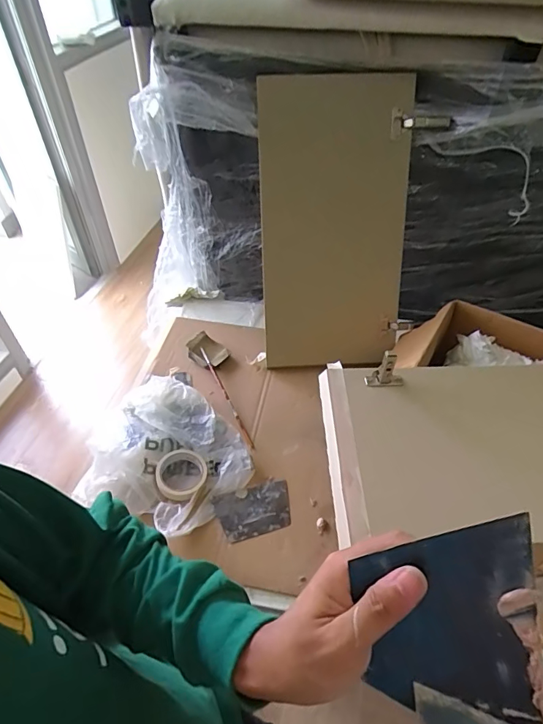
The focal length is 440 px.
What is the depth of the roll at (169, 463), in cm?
84.2
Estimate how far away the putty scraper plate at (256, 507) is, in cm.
81.7
